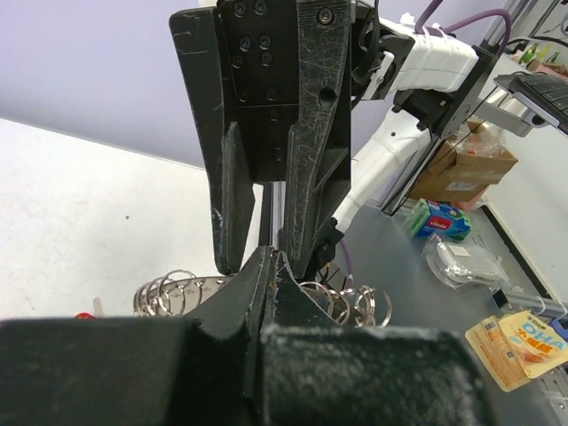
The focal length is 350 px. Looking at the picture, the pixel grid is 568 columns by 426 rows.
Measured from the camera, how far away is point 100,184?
0.645 meters

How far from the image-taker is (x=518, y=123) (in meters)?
0.722

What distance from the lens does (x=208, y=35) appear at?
6.25 inches

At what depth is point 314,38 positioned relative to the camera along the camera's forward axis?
14.6 cm

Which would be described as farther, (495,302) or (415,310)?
(495,302)

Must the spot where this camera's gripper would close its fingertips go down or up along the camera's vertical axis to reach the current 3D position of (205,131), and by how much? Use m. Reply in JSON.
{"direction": "up", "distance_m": 0.059}

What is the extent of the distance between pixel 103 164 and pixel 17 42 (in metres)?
0.269

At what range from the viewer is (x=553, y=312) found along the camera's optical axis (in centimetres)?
75.3

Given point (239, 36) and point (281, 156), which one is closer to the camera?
point (239, 36)

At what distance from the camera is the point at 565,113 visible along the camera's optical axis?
518mm

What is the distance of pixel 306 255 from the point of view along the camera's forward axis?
0.161m

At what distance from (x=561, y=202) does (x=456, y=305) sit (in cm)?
210.0

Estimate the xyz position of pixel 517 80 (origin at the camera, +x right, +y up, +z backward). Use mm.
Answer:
(372, 215, -544)

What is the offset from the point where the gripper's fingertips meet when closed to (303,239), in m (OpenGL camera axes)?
(0.014, 0.007, -0.007)

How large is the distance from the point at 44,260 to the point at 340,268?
49.2 centimetres

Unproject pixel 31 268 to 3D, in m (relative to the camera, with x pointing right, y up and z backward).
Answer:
(-0.353, -0.072, -0.486)

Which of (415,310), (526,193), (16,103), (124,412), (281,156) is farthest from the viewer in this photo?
(526,193)

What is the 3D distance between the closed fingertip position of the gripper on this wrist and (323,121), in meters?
0.064

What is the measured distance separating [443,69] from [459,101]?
0.264ft

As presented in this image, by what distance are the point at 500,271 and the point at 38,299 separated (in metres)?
0.843

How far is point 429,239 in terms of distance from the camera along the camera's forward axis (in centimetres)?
79.4

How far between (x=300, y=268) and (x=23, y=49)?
30.86 inches

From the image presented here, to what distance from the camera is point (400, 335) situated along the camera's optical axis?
0.108 ft

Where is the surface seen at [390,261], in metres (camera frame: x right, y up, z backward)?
(0.228, -0.094, -0.738)

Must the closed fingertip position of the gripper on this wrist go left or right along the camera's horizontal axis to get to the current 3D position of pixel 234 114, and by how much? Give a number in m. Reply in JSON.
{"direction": "left", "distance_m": 0.020}

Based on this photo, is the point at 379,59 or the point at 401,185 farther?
the point at 401,185

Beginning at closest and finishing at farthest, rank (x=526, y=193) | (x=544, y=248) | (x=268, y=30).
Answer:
(x=268, y=30), (x=544, y=248), (x=526, y=193)
